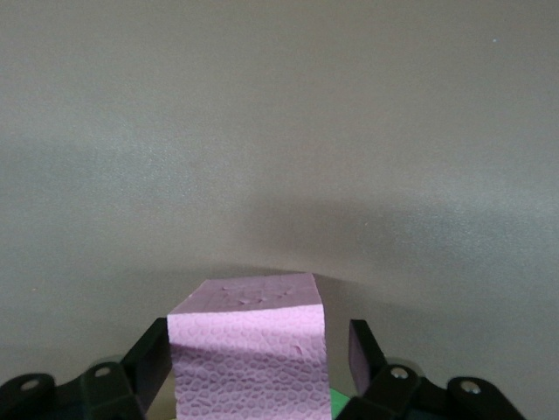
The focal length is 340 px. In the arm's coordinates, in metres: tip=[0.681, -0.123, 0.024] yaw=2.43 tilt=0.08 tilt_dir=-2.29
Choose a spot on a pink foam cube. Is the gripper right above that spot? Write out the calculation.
Pink foam cube: at (249, 350)
Spot straight below the gripper: (261, 341)
Offset right in the picture: about -0.002 m
Offset up in the picture: about 0.010 m (measured in the arm's xy plane; from this camera angle, the point appears below the landing spot)
Picture right, in the arm's axes = (cos(yaw), sin(yaw)) = (cos(2.43), sin(2.43)) = (-0.757, 0.653)
Picture up, in the arm's axes = (-sin(yaw), cos(yaw)) = (-0.653, -0.757)
Move = offset right * picture right + offset up * picture up = -0.002 * (-0.757, 0.653) + 0.010 * (-0.653, -0.757) = (-0.005, -0.009) m
New position = tip + move = (0.681, -0.123) + (-0.005, -0.009) = (0.676, -0.132) m
Distance to move = sqrt((-0.005)^2 + (-0.009)^2) = 0.010 m
Lined up (within 0.02 m)? 0.010 < 0.02, so yes
